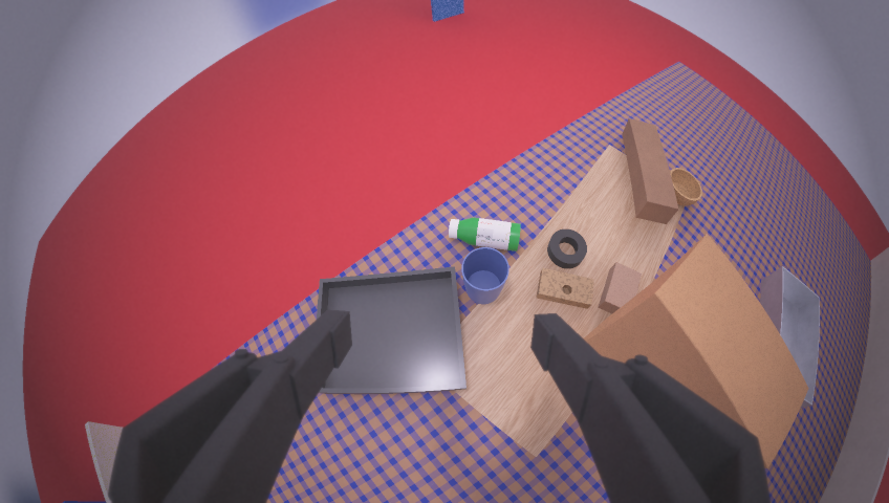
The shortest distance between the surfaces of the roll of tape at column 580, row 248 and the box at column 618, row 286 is 4.8 centimeters.
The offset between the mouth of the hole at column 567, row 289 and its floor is 1.2 centimeters.
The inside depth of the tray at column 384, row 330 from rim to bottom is 2.4 centimeters.
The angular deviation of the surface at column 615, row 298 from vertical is 89 degrees.
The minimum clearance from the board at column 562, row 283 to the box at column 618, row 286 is 1.6 centimeters.
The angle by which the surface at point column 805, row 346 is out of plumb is 0 degrees.
